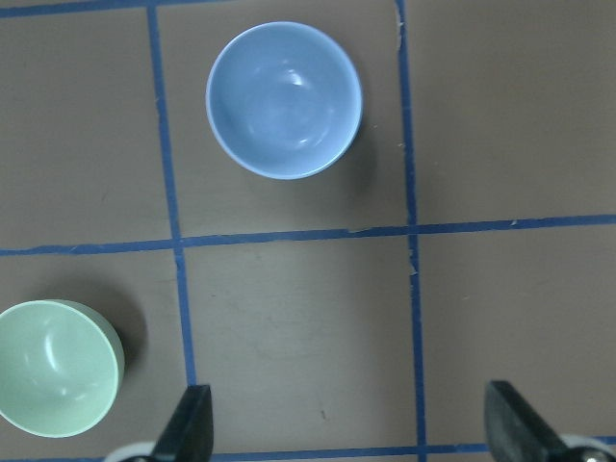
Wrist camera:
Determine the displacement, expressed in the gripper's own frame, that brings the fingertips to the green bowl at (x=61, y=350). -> The gripper should go 27.5 cm left, 10.0 cm down and 29.4 cm forward.
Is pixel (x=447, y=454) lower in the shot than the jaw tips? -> Yes.
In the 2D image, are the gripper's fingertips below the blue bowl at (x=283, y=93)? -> Yes.
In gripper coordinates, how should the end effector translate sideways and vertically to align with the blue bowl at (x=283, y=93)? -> In the gripper frame, pointing the fingers straight at the blue bowl at (x=283, y=93) calls for a shift of 4.1 cm left and 16.0 cm up.
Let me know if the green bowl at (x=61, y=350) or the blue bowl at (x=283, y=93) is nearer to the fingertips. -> Should be the blue bowl.
